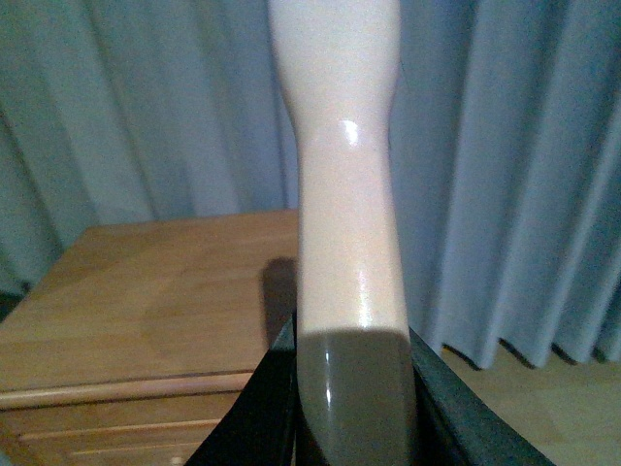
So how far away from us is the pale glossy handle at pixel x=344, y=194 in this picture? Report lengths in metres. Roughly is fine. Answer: It's about 0.09 m away.
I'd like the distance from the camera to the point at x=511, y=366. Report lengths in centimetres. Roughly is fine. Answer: 106 cm or so.
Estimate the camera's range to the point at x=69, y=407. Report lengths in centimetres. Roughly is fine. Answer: About 45 cm from the camera.
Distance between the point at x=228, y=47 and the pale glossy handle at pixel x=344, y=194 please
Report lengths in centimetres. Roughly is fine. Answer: Just about 65 cm.
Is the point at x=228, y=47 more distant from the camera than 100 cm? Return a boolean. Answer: false
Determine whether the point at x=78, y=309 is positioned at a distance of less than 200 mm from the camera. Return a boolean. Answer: false
